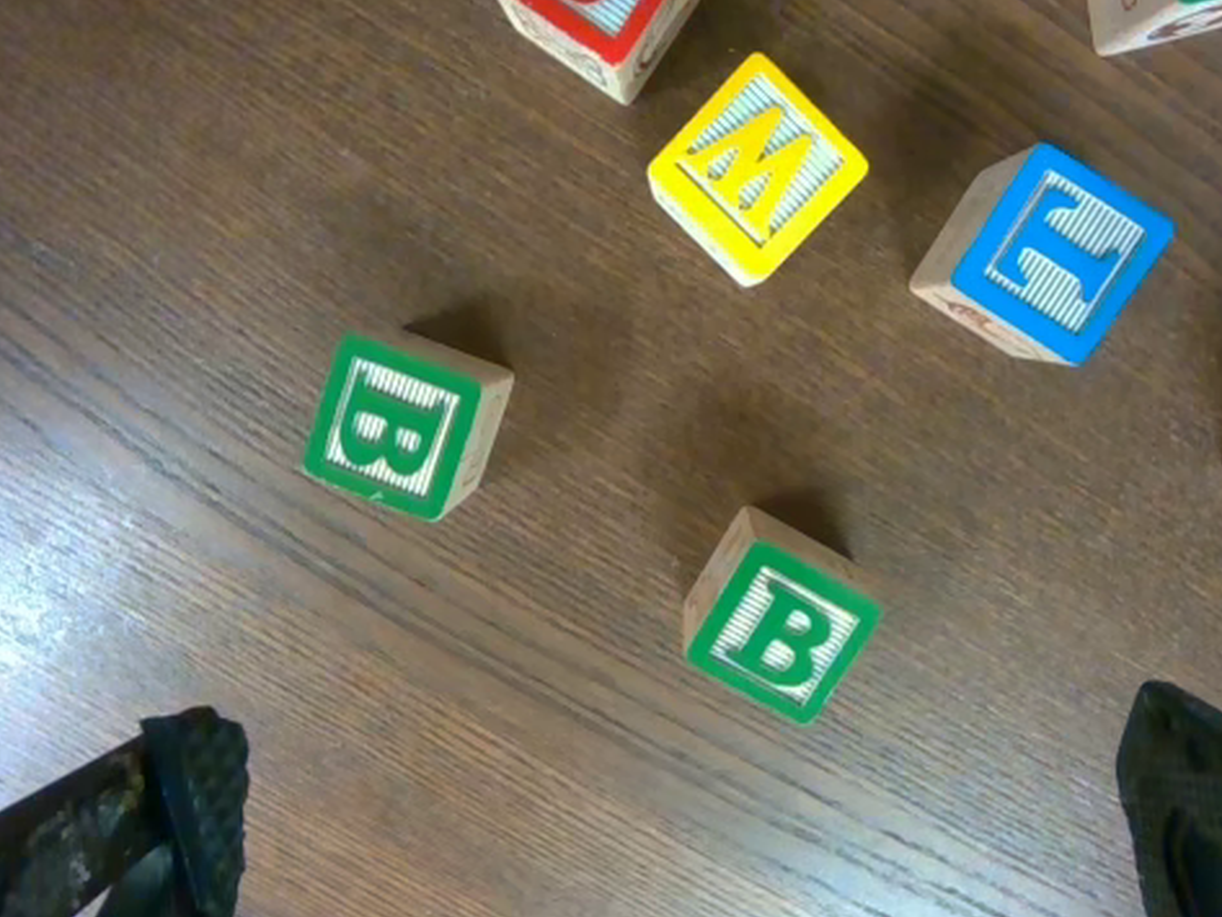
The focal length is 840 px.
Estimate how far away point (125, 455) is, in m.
0.200
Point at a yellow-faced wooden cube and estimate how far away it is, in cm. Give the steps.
Location: (755, 169)
Edge pixels: (691, 234), (815, 110)
Apparent span = √((815 − 691)² + (234 − 110)²) = 175 px
True span ≈ 3.1 cm
Depth = focal length × true span ÷ apparent span = 840 × 3.1 ÷ 175 = 14.9 cm
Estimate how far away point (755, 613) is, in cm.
16.7
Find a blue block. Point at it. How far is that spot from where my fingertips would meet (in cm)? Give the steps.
Where the fingertips would meet: at (649, 752), depth ≈ 9.5 cm
Blue block: at (1055, 264), depth ≈ 15.3 cm
Forward = object depth − fingertip depth = 15.3 − 9.5 = 5.8 cm
Right of the fingertips ≈ 7.4 cm
Down from the fingertips ≈ -6.9 cm
Distance = √(forward² + right² + down²) = √(5.8² + 7.4² + (-6.9)²) = 11.7 cm
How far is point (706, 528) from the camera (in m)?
0.196
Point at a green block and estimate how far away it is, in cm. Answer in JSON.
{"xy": [412, 406], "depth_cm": 16.4}
